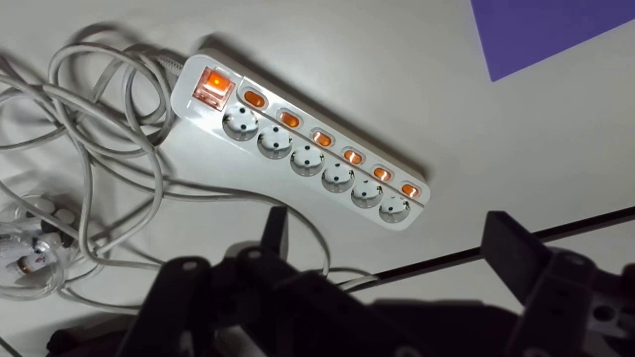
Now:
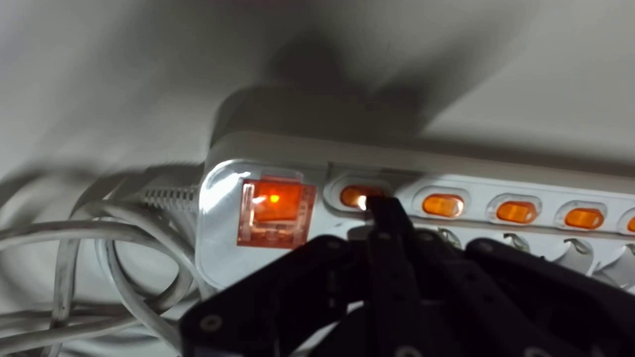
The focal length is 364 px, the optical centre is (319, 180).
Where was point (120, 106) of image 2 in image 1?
[165, 14]
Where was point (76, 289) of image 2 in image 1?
[104, 92]
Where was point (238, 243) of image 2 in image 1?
[192, 95]
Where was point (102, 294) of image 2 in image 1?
[116, 104]
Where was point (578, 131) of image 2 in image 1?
[374, 121]
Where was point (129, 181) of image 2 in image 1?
[154, 50]
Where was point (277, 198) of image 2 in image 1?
[217, 82]
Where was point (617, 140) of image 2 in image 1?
[392, 134]
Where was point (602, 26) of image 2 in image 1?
[392, 73]
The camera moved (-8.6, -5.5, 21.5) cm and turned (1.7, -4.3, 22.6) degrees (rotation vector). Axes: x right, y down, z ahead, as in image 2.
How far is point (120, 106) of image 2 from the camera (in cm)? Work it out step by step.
In image 1: (165, 14)
Lens distortion: small
With the camera's turn undone = (165, 14) rotated by (-1.7, 4.3, -22.6) degrees = (150, 95)
Shift in x = 150 - 120 = 30 px
Pixels from centre = 150 - 319 = -169 px
Depth = (focal length * move right - pixels from centre * move ahead) / shift = (364 * (-8.6) - (-169) * 21.5) / 30 = (-3130.4 - (-3633.5)) / 30 = 503.1 / 30 = 16.8 cm
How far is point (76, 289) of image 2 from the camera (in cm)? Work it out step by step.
In image 1: (104, 92)
Lens distortion: small
With the camera's turn undone = (104, 92) rotated by (-1.7, 4.3, -22.6) degrees = (125, 186)
Shift in y = 186 - 289 = -103 px
Pixels from centre = 186 - 180 = 6 px
Depth = (focal length * move down - pixels from centre * move ahead) / shift = (364 * (-5.5) - 6 * 21.5) / (-103) = (-2002 - 129) / (-103) = -2131 / (-103) = 20.7 cm
